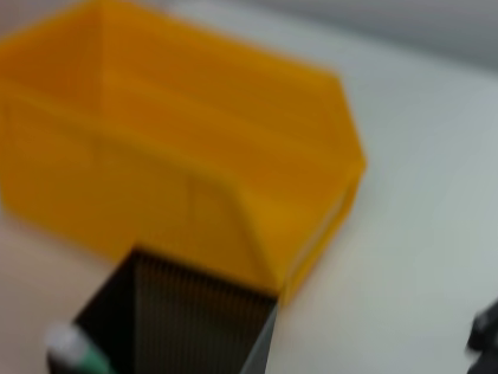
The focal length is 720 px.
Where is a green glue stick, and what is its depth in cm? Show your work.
Location: (71, 347)
Edges: (71, 368), (95, 344)
Span in pixels = sqrt((95 - 71)^2 + (368 - 344)^2) = 34 px
Physical span: about 1.4 cm
Depth = focal length * physical span / span in pixels = 720 * 1.4 / 34 = 29.6 cm
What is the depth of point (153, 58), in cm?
50.5
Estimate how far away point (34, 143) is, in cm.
41.9
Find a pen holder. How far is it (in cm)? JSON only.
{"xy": [183, 335], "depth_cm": 33.9}
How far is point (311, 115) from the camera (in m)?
0.478
